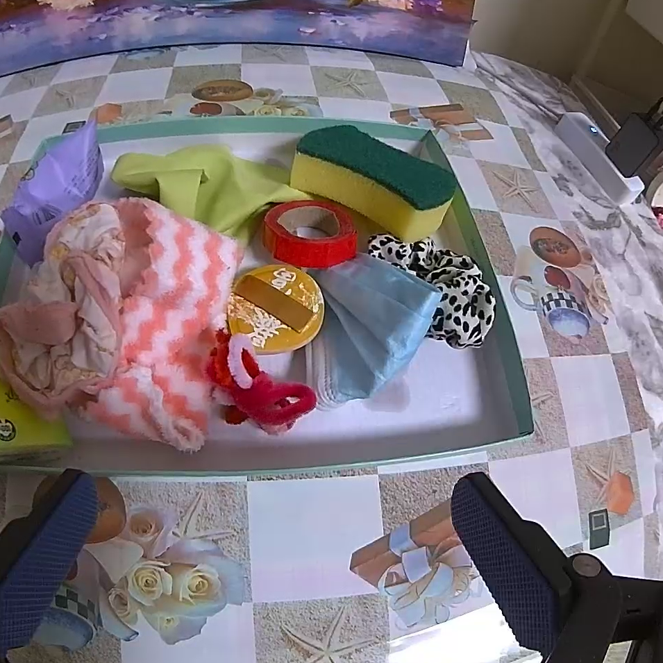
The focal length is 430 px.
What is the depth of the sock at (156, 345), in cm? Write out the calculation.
Physical span ≈ 10.4 cm
Edges: (139, 436), (181, 215)
Span in pixels = sqrt((181 - 139)^2 + (436 - 215)^2) = 225 px
Depth = focal length * physical span / span in pixels = 430 * 10.4 / 225 = 19.9 cm
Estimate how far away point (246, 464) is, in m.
0.20
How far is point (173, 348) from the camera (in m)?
0.20
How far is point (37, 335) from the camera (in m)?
0.16
